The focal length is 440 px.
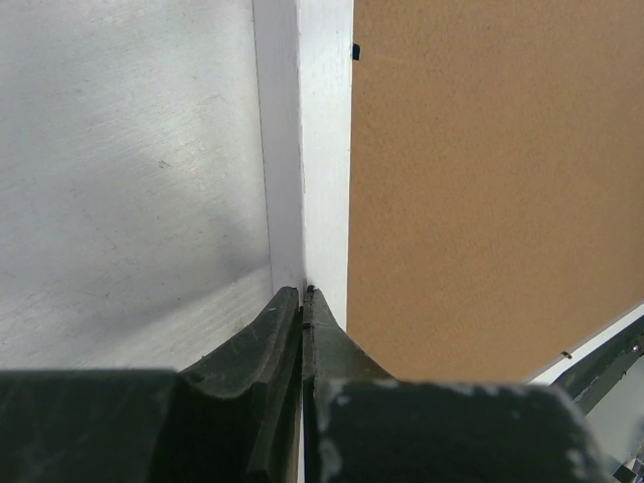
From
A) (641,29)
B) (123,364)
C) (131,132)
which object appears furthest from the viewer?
(641,29)

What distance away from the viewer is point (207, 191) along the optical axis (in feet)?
0.46

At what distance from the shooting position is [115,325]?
14.0 centimetres

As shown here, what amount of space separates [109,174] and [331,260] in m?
0.07

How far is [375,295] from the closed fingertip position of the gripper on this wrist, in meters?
0.04

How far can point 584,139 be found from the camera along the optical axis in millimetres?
232

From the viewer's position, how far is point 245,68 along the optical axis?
13.1cm

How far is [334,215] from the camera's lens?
0.473ft

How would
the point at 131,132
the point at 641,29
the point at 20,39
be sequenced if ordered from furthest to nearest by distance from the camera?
1. the point at 641,29
2. the point at 131,132
3. the point at 20,39

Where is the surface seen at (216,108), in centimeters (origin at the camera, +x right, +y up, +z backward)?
(-3.2, 4.0, -13.1)

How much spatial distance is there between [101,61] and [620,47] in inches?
9.43

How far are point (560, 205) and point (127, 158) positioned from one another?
0.738 feet

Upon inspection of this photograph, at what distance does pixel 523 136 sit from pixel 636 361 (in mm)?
502

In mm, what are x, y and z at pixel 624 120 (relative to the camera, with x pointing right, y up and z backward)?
(173, 69, -249)

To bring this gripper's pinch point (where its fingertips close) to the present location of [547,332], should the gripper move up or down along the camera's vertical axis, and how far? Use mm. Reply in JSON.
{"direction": "down", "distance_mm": 44}

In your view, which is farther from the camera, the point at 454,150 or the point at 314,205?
the point at 454,150

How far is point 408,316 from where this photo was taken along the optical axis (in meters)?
0.20

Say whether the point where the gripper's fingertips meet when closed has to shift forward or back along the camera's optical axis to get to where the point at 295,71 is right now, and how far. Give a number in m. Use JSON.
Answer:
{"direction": "back", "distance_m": 0.030}

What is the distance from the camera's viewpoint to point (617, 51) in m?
0.22

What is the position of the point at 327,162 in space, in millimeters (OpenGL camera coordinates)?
(2, 24, -135)

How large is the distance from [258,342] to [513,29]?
0.16 meters

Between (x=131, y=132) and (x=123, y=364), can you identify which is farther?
(x=123, y=364)

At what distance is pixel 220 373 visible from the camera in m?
0.07

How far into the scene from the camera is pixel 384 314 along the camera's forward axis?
19.1 cm

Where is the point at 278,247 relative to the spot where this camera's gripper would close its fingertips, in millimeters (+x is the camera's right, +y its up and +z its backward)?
(-9, 17, -6)

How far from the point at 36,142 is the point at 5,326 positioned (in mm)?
54

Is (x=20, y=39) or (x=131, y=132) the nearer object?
(x=20, y=39)
